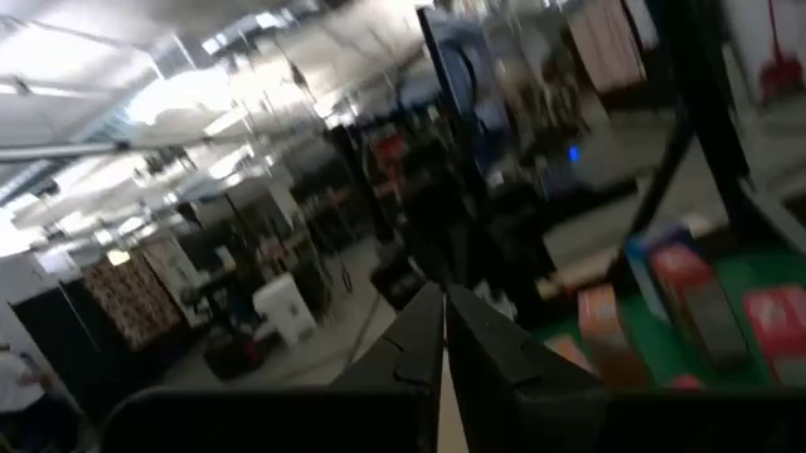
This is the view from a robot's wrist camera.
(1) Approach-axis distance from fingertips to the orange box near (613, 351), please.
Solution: 267 mm.
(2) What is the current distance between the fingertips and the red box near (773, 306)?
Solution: 367 mm.
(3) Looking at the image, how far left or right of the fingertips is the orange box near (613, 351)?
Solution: Right by 210 mm.
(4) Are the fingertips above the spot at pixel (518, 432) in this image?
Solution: Yes.
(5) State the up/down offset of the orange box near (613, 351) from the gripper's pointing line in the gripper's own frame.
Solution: Down by 215 mm.
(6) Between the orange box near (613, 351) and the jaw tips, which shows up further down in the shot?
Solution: The orange box near (613, 351).
